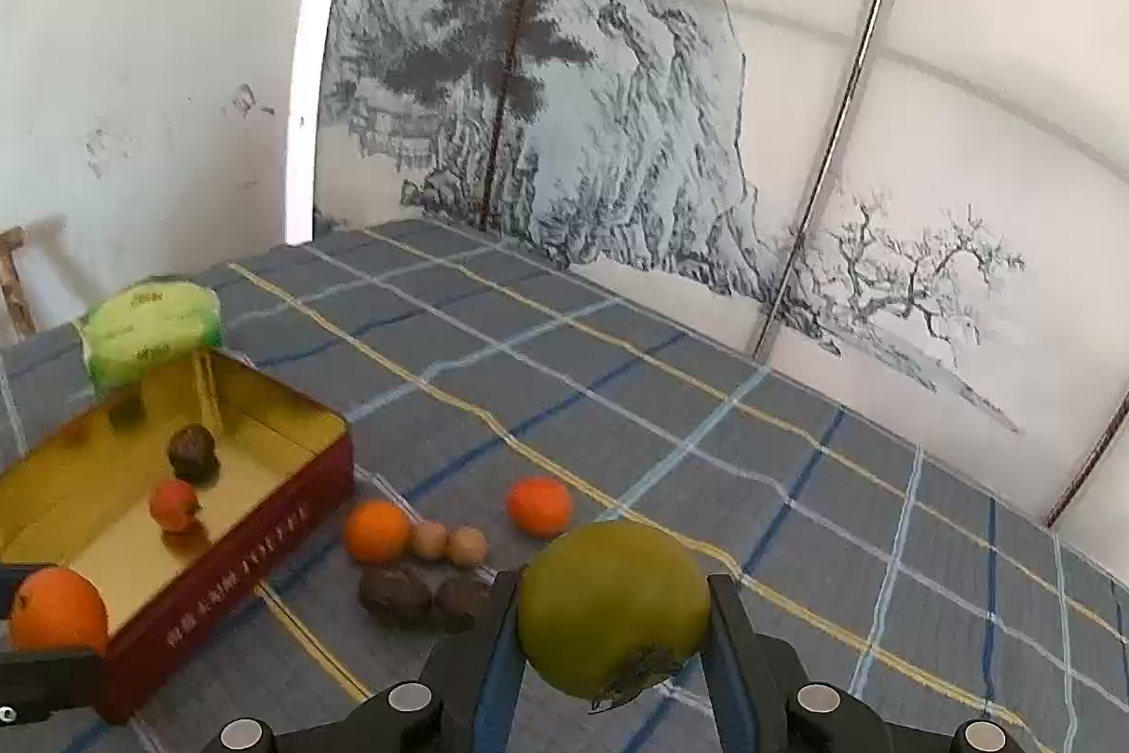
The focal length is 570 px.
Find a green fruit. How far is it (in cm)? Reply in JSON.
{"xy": [616, 605], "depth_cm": 9.8}
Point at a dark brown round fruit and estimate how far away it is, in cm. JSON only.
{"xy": [191, 449], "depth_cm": 31.4}
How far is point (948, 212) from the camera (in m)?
0.57
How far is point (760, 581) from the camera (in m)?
0.38
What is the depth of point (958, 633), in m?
0.37
